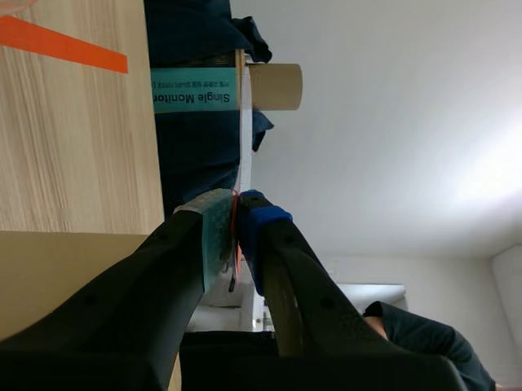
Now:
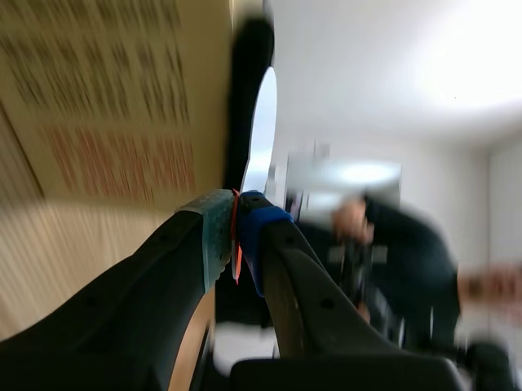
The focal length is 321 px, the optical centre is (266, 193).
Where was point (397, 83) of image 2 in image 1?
[380, 209]
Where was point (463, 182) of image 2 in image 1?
[472, 293]
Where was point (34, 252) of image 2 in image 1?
out of view
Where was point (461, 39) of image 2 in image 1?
[426, 171]
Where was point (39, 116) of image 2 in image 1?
out of view
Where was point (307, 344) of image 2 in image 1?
on the gripper
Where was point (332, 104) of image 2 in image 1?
[323, 231]
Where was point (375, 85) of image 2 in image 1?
[360, 213]
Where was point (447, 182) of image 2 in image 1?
[455, 294]
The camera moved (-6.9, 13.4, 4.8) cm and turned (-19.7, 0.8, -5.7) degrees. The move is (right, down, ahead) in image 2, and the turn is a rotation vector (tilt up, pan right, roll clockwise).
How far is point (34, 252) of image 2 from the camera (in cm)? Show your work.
Same point in image 1: out of view, so can't triangulate
Estimated depth ≈ 17.7 cm
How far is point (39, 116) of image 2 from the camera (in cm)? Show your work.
Same point in image 1: out of view, so can't triangulate
Estimated depth ≈ 13.2 cm
